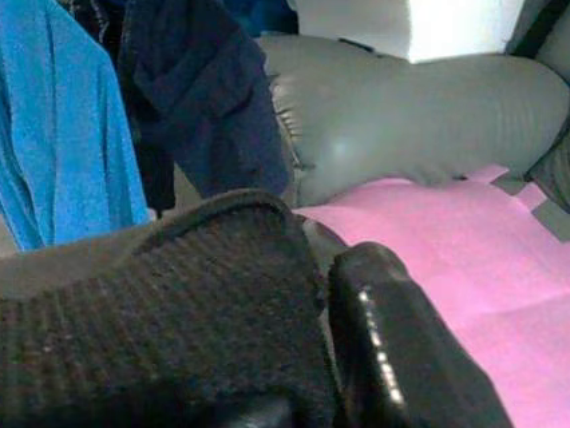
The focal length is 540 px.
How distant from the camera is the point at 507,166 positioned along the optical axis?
1.022 meters

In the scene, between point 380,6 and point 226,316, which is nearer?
point 226,316

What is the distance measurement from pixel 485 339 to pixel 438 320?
0.630 meters

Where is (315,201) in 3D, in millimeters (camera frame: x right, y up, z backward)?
(45, 19, -834)

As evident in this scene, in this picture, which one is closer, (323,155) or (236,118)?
(236,118)

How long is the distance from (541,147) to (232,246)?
1110mm

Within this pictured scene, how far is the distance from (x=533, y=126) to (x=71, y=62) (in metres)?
0.813

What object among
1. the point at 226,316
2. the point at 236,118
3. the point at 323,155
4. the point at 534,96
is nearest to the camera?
the point at 226,316

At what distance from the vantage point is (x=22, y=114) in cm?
68.2

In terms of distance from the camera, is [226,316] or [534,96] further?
[534,96]

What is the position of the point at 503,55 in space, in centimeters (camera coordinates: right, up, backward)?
(43.6, 31.5, -112.6)

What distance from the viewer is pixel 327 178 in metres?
0.825

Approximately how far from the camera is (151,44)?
2.269ft

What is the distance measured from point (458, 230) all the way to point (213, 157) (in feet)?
1.221

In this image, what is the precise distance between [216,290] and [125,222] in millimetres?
692

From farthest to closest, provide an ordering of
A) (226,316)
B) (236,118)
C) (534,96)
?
1. (534,96)
2. (236,118)
3. (226,316)

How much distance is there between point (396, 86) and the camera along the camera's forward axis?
923mm

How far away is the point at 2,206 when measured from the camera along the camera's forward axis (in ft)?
2.625

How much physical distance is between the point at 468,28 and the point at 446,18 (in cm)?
8.7

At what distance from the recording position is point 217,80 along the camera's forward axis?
66.8 cm

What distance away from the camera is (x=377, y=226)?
30.08 inches

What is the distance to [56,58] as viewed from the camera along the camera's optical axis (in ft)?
2.146

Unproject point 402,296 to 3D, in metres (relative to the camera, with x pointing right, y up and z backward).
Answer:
(0.015, -0.011, -0.071)
